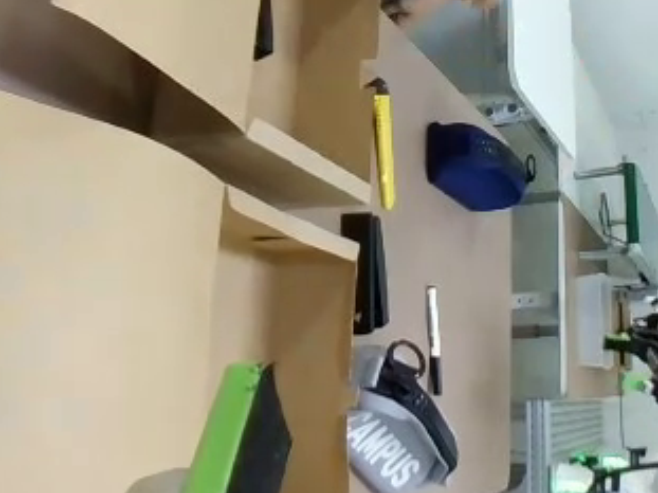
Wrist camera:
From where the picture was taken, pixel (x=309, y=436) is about 604 mm away.
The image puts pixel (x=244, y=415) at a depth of 123 mm.
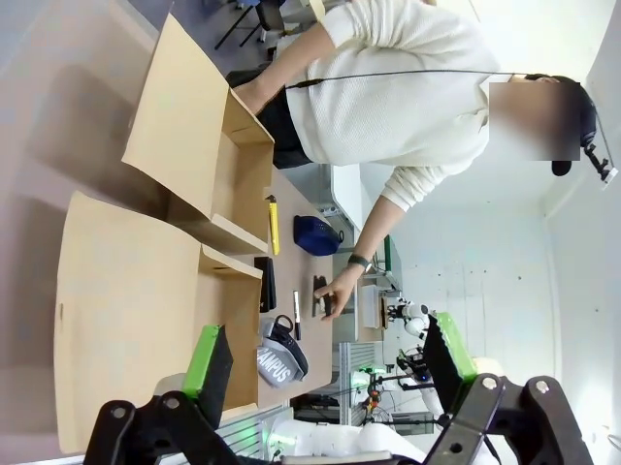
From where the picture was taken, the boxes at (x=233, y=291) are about 616 mm away.
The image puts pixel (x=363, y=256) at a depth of 1068 mm.
